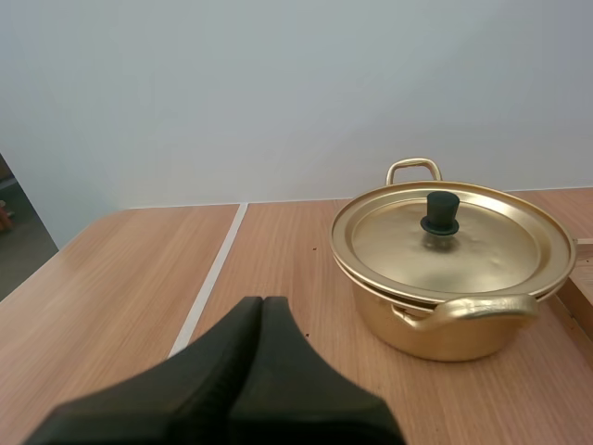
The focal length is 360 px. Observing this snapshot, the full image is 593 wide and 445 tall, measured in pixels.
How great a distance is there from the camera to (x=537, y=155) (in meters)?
0.441

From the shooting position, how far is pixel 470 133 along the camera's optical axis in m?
0.436

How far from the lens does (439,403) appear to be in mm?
232

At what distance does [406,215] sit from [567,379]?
15.6 cm

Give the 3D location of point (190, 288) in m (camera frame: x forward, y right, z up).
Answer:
(0.359, -0.112, -0.067)

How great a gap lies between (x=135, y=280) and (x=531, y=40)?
1.612 feet

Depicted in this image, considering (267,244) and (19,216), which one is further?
(19,216)

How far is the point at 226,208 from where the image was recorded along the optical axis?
0.506 meters

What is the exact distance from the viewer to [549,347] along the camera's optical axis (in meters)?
0.260

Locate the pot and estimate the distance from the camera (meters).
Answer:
(451, 278), 0.227 meters

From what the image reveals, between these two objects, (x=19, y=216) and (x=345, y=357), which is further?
(x=19, y=216)

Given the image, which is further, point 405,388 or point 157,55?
point 157,55

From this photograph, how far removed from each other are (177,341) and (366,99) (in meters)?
0.330

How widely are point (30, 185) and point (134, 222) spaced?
187mm

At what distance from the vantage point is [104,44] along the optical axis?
419 mm

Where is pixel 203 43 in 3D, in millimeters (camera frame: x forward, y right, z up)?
(410, -114, 205)

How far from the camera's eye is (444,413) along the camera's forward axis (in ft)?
0.743

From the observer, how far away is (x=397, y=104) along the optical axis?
0.427 meters
